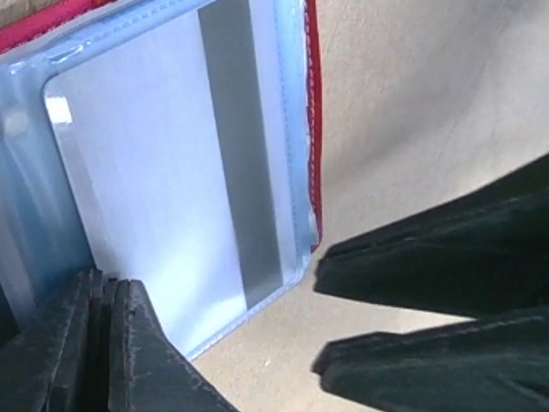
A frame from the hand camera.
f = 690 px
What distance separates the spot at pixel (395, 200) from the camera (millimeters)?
251 millimeters
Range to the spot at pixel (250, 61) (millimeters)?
152 millimeters
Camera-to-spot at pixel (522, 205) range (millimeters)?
170 millimeters
